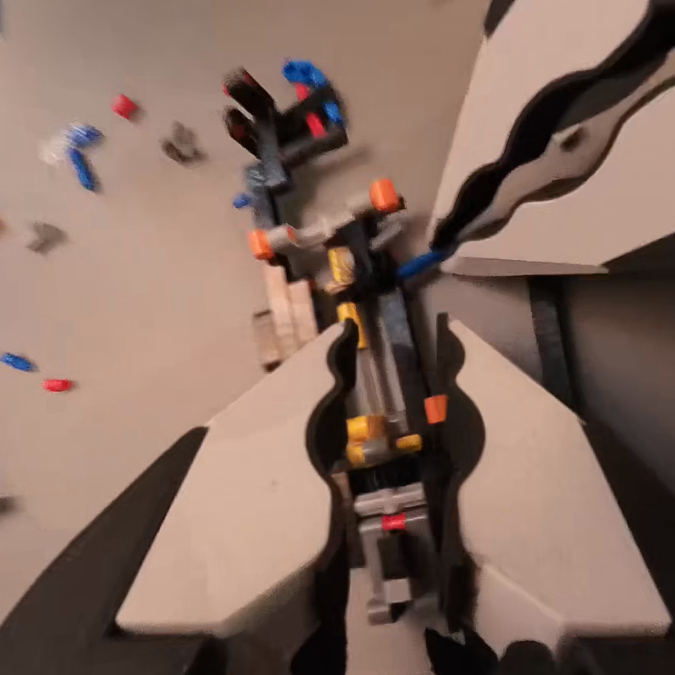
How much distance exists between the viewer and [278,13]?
230mm

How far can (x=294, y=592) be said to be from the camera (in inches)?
2.60

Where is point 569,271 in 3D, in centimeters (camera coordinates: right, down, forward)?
(5.9, -1.6, 12.5)

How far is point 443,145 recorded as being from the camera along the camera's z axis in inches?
7.33

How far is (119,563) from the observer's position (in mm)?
71

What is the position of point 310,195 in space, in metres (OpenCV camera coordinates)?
(-0.008, -0.054, 0.208)

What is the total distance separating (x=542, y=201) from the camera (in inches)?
4.80

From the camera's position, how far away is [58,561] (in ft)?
0.239

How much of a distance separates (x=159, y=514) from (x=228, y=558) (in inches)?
0.57

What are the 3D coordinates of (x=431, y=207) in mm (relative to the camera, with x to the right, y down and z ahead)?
(35, -45, 184)

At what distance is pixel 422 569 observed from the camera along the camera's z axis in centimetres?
16.0

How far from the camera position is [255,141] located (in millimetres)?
206

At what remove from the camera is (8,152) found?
296mm
